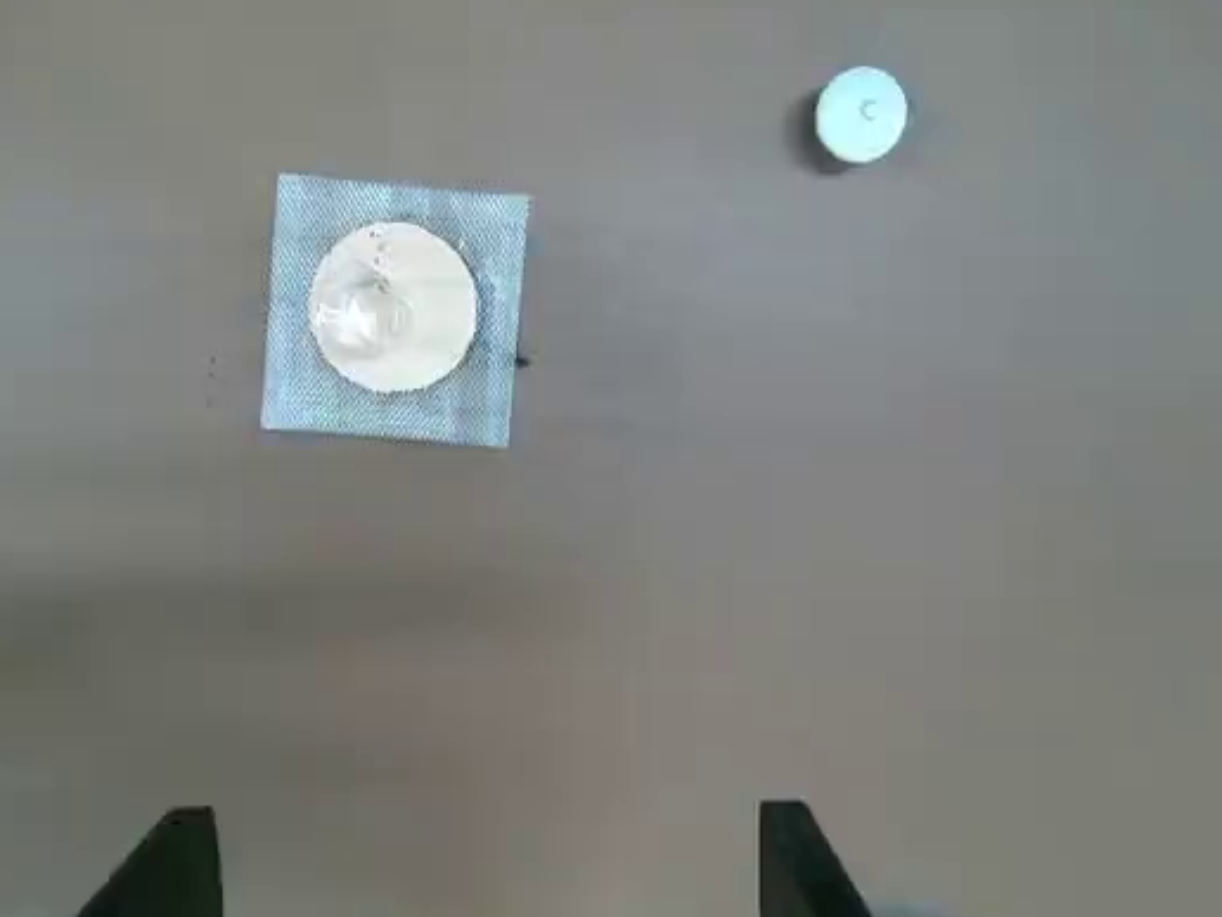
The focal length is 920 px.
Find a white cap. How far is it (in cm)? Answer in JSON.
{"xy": [863, 105], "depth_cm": 51.9}
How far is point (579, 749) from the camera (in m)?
0.628
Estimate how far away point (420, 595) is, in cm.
61.3
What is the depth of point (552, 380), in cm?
58.7
